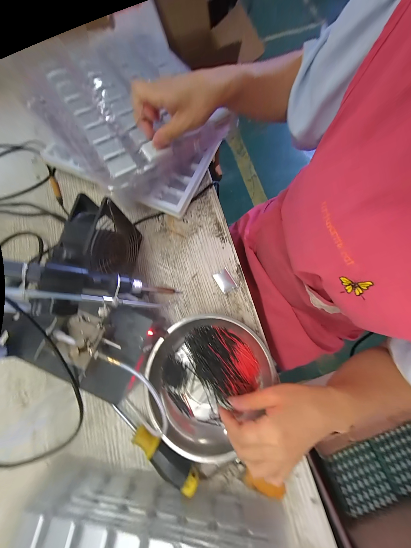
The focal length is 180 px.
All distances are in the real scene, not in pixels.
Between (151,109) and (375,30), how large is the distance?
0.240 metres

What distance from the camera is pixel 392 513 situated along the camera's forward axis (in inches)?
21.64

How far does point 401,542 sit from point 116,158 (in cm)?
117.6

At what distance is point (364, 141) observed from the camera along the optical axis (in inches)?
7.13

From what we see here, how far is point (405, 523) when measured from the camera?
0.525 metres

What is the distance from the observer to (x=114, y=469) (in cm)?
25.3

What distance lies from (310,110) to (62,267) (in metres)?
0.349

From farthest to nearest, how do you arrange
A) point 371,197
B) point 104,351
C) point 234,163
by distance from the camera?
point 234,163 → point 104,351 → point 371,197

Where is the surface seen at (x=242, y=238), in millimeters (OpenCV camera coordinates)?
(97, -93, 458)

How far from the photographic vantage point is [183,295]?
314mm

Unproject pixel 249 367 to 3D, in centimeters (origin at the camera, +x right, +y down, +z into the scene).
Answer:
(6.9, 14.7, 27.7)

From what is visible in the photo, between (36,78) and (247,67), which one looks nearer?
(247,67)

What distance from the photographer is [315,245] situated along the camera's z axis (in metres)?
0.263

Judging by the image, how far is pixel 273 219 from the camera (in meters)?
0.365

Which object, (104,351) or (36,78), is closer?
(104,351)

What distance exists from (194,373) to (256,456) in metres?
0.124

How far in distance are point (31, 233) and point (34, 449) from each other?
1.191 feet

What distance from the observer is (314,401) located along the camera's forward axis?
20.2 cm

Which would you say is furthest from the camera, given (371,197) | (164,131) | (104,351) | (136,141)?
(136,141)

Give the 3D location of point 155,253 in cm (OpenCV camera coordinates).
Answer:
(-9.4, -3.9, 33.3)

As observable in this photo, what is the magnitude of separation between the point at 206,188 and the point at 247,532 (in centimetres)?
50.3

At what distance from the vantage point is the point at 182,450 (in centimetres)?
23.6
